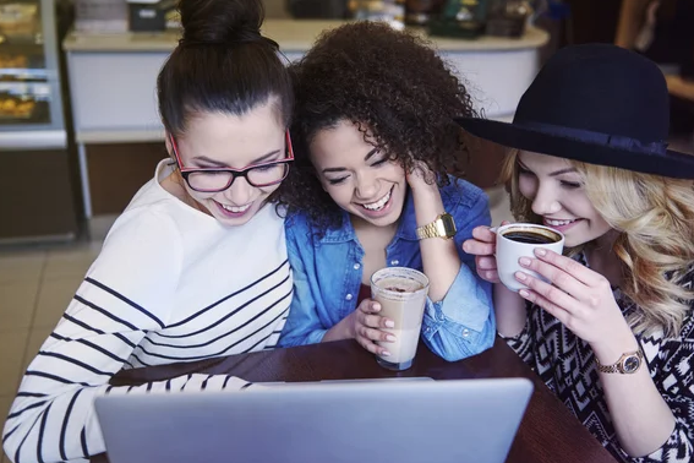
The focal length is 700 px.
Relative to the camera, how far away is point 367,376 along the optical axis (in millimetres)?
1265

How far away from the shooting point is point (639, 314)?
128 centimetres

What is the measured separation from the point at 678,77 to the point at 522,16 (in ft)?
7.75

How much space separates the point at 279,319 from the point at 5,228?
275 centimetres

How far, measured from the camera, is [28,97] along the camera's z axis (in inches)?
141

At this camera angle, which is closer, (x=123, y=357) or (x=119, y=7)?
(x=123, y=357)

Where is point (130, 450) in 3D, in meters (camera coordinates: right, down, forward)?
(-0.25, 0.25, 0.80)

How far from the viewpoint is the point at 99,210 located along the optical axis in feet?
12.7

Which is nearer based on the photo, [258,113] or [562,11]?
[258,113]

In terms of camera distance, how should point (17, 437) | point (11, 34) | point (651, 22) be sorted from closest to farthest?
point (17, 437) → point (11, 34) → point (651, 22)

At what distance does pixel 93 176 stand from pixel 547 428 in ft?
10.5

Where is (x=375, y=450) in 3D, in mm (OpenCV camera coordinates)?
(34, 262, 835)

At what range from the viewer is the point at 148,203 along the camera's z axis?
128 centimetres

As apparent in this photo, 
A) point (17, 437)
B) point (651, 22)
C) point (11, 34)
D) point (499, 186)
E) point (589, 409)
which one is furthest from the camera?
point (651, 22)

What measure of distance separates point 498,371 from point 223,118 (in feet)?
2.24

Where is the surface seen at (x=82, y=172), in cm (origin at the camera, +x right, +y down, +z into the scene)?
(-142, -32, 376)

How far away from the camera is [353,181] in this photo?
4.57ft

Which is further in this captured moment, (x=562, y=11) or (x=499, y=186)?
(x=562, y=11)

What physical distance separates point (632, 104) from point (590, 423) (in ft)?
2.03

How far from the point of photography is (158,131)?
354 centimetres

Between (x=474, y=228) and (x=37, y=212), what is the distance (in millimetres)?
2950

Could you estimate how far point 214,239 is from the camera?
4.37 feet

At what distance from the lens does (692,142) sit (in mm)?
5539
